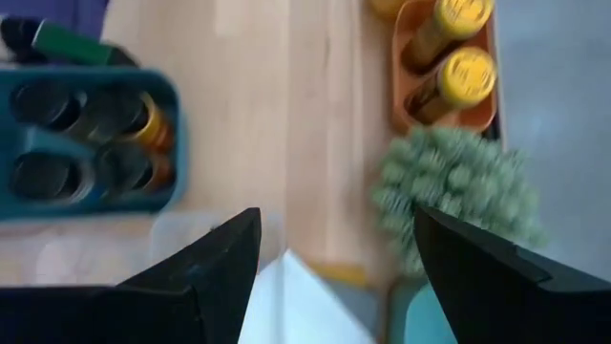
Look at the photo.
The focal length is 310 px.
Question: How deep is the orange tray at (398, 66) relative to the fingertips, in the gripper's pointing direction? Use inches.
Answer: It's 11 inches.

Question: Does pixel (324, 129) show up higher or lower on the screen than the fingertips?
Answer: Pixel (324, 129) is higher in the 2D image.

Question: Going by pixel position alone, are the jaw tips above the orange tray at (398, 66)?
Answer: No.

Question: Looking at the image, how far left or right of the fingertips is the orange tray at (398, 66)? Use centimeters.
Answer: About 10 centimeters right, I think.

